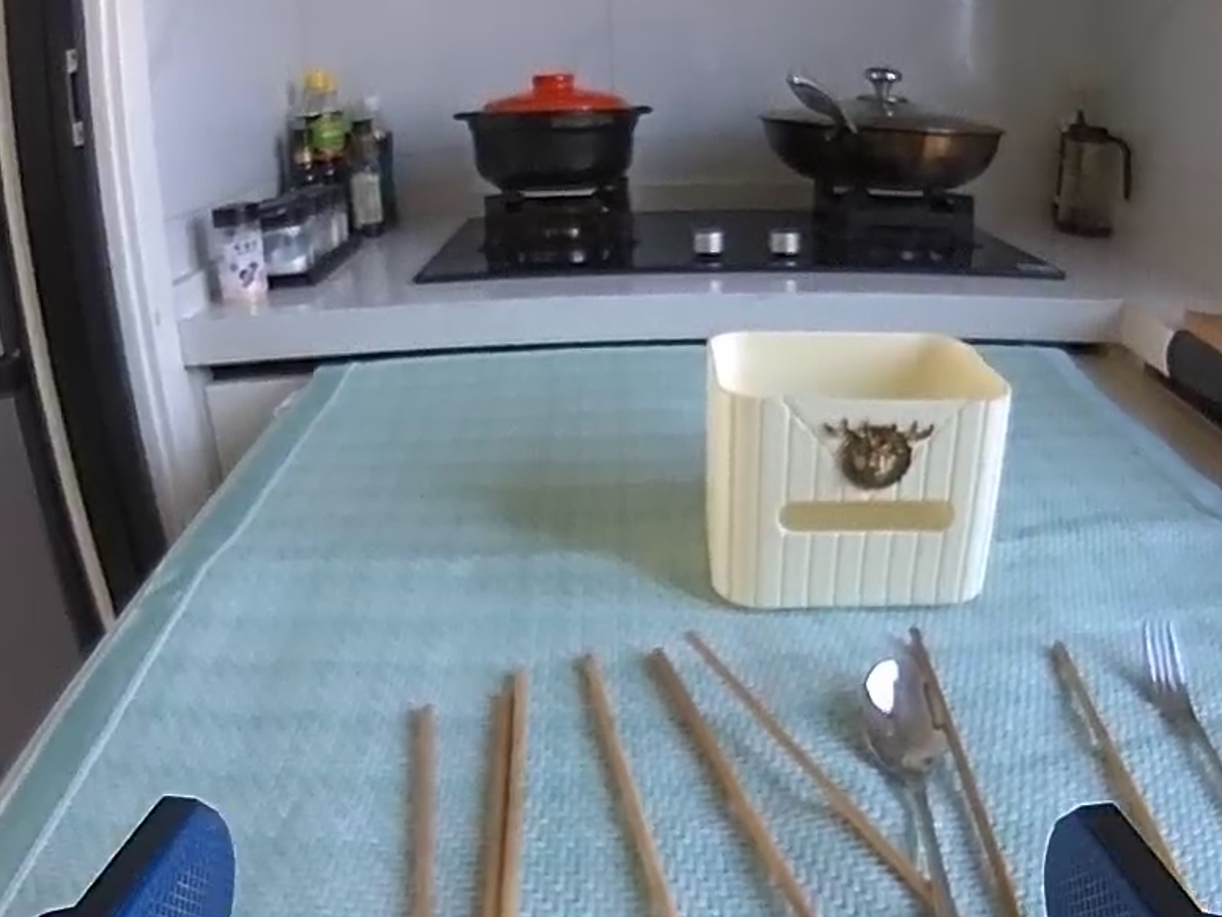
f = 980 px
Work out how far the metal spoon located at (x=898, y=730) is from the camera's viewpoint.

416 millimeters

Ignore everything else; how wide is the cream utensil holder located at (x=855, y=452)?

159 millimeters

Give the depth of the cream utensil holder located at (x=855, y=452) relative to the camera.

489 millimeters

